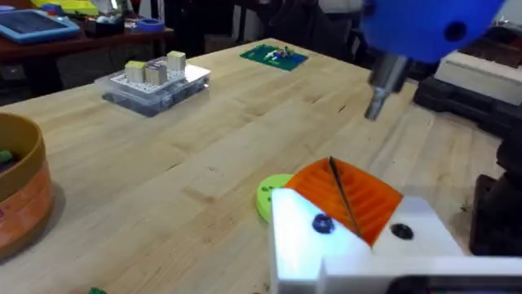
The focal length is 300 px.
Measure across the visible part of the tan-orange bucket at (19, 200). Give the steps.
Actual size ≈ 13.6 cm
Edge pixels: (27, 118), (27, 247)
Apparent size = 247 − 118 = 129 px
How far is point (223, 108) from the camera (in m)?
0.620
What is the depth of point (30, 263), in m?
0.292
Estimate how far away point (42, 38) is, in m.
1.069
